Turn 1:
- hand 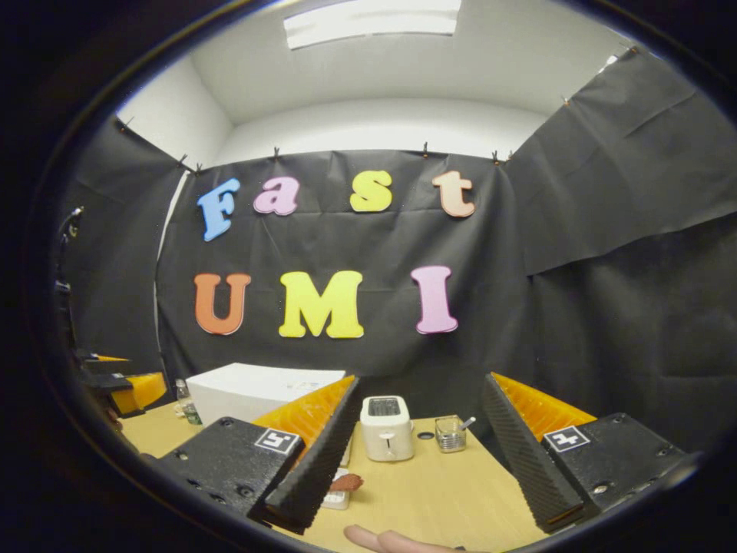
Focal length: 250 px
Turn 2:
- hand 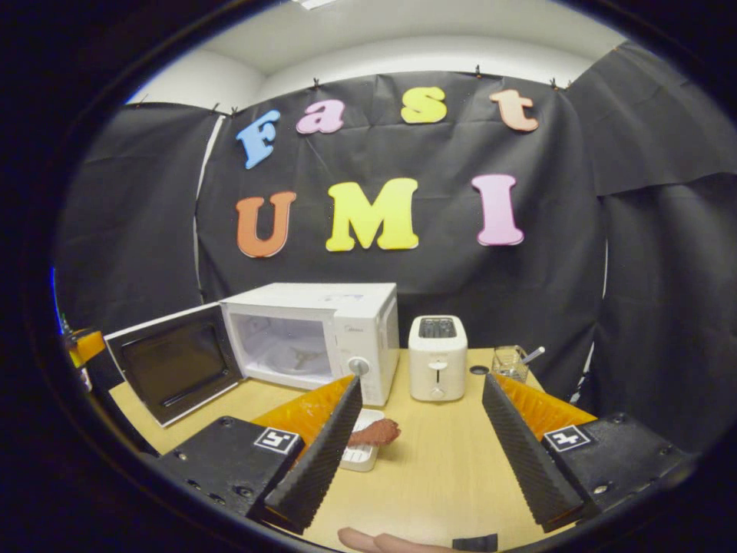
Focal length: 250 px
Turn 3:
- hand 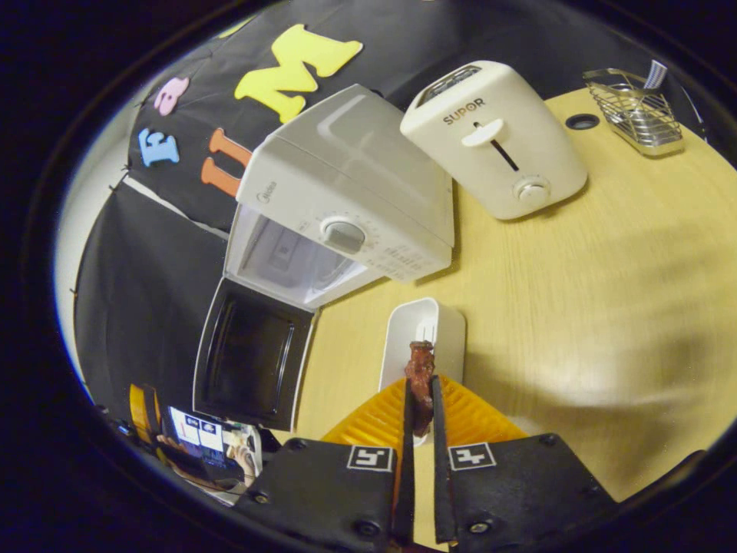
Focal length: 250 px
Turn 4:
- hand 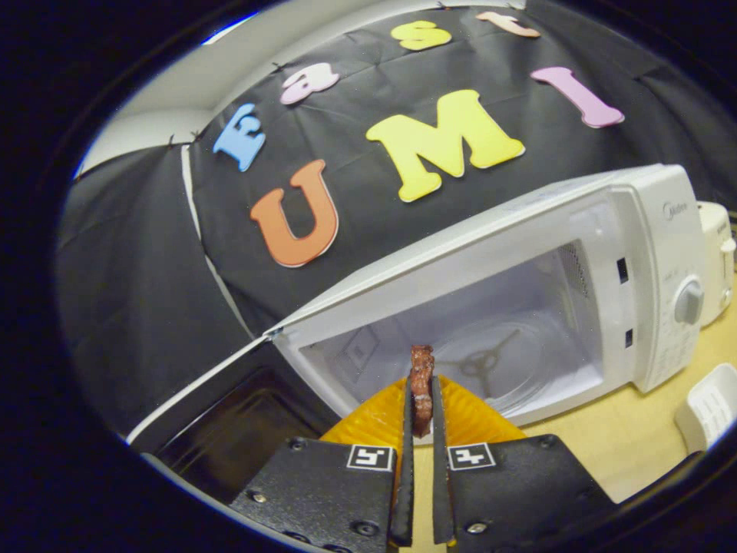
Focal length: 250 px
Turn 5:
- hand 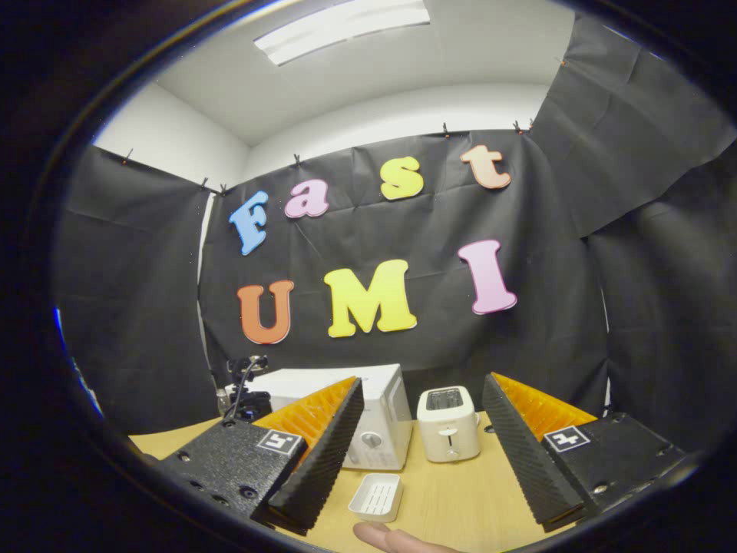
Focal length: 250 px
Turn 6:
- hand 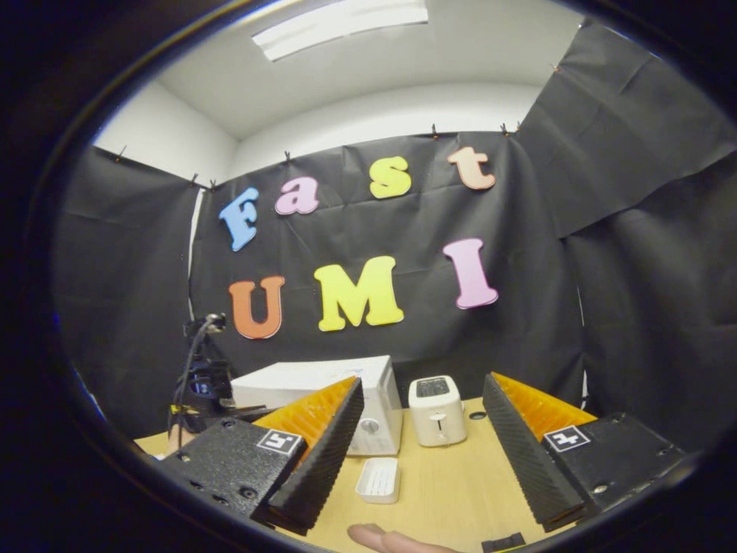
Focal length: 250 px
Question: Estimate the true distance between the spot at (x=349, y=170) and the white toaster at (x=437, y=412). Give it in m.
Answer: Somewhere around 1.180 meters.

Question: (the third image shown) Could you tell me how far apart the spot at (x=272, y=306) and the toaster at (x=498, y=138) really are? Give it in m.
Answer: I'd say 0.534 meters.

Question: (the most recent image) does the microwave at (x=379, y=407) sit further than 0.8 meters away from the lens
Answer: No

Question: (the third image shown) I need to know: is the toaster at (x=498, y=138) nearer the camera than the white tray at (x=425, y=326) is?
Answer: Yes

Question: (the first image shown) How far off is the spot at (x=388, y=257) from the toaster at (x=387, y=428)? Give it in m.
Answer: About 0.741 meters apart.

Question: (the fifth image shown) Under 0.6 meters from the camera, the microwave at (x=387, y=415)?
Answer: Yes

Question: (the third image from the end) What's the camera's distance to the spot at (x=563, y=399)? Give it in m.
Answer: It's about 0.163 meters away.

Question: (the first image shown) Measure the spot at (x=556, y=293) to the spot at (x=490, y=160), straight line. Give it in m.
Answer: My estimate is 0.942 meters.

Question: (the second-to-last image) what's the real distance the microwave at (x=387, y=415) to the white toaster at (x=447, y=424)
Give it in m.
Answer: Straight line: 0.125 meters.

